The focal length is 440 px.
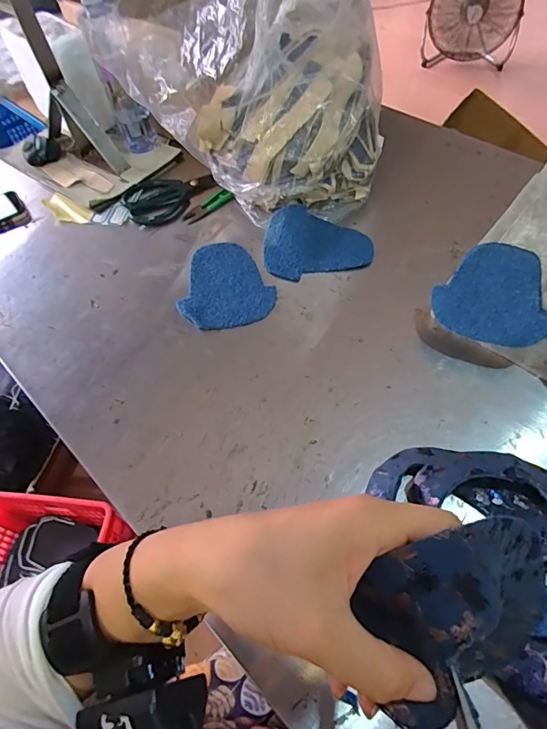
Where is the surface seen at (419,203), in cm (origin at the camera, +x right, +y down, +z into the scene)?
(23.0, -25.5, 70.3)

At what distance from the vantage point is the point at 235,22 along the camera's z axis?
51.1cm

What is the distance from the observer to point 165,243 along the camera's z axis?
684mm

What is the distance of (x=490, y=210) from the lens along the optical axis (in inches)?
26.58

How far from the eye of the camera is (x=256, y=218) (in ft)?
2.30

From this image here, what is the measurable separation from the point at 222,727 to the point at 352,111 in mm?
766

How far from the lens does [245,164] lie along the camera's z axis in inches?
25.53

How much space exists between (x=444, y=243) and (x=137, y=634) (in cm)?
61.2

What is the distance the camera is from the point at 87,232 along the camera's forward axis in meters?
0.73

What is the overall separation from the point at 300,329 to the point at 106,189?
1.522 feet

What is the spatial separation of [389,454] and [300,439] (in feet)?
0.31

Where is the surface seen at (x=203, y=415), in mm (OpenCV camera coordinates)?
(-80, 58, 507)

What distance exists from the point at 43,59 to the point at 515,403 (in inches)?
33.98

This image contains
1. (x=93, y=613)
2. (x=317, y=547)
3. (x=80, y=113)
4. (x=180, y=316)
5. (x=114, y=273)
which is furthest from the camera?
(x=80, y=113)

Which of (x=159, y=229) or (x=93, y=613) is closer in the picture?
(x=93, y=613)

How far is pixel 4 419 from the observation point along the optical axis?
1267 millimetres

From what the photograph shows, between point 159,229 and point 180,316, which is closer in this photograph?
point 180,316

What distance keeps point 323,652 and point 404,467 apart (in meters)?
0.29

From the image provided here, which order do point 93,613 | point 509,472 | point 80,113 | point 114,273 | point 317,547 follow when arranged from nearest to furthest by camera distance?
point 317,547
point 93,613
point 509,472
point 114,273
point 80,113

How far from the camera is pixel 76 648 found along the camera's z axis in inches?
8.27

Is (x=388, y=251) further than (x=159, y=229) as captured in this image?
No

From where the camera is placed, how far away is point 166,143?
2.787 ft

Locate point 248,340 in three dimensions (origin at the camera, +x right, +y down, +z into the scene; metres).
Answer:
(-0.032, -0.031, 0.563)
